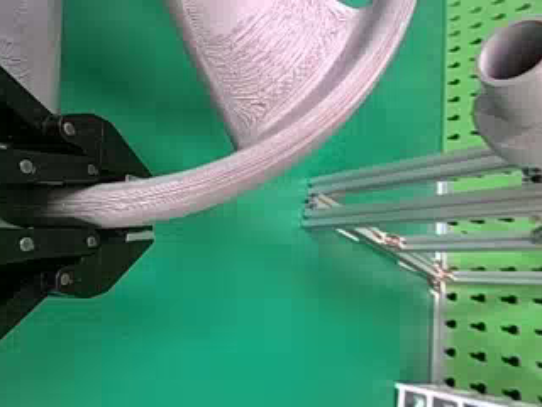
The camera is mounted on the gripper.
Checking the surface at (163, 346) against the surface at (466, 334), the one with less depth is the surface at (163, 346).
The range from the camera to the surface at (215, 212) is 339 millimeters.
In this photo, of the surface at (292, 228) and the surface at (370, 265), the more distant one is the surface at (370, 265).
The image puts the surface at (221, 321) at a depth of 328 millimeters.
